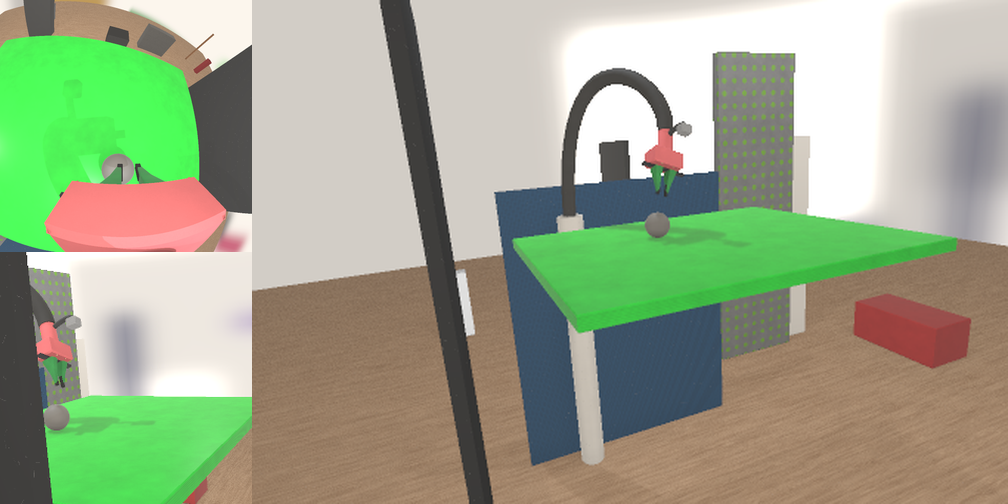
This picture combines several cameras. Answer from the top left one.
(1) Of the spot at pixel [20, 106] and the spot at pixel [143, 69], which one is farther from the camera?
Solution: the spot at pixel [143, 69]
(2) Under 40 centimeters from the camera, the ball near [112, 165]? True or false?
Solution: true
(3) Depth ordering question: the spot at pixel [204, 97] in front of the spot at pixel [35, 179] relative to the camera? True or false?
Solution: false
